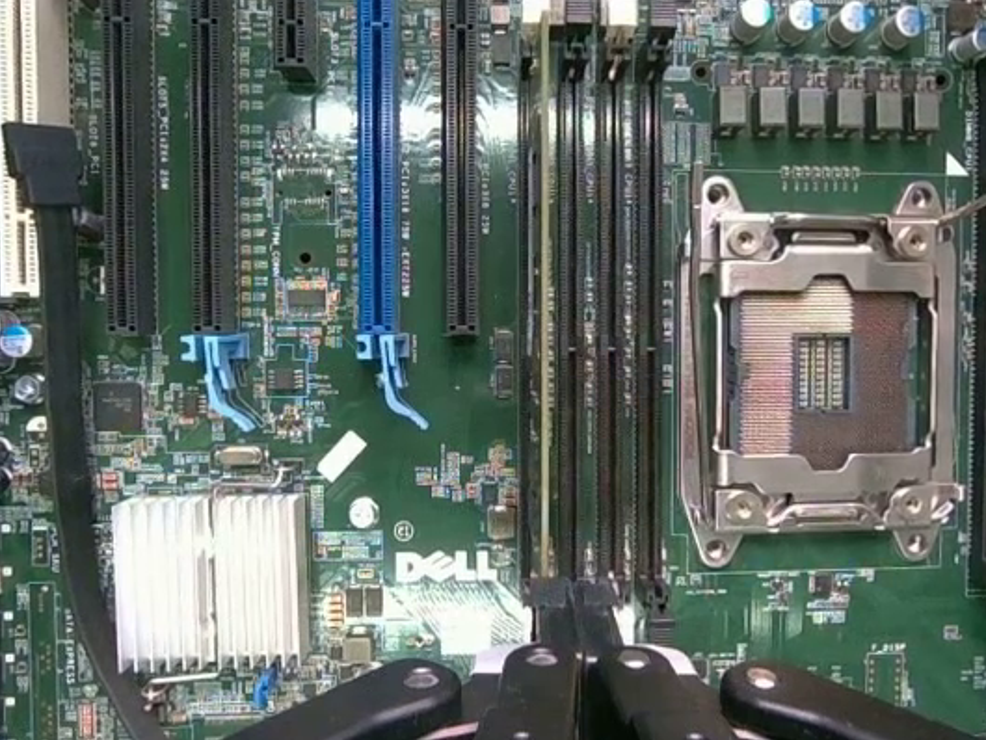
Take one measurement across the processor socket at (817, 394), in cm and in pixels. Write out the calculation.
Physical span ~ 8.3 cm
Edges: (813, 213), (821, 529)
Span in pixels = sqrt((821 - 813)**2 + (529 - 213)**2) = 316 px
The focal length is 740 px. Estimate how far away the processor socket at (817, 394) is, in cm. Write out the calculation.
Depth = focal length * physical span / span in pixels = 740 * 8.3 / 316 = 19.4 cm
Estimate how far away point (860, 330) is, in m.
0.194
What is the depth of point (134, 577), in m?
0.174
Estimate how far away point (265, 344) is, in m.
0.186
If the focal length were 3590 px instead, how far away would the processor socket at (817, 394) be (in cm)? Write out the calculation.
Depth = focal length * physical span / span in pixels = 3590 * 8.3 / 316 = 94.3 cm
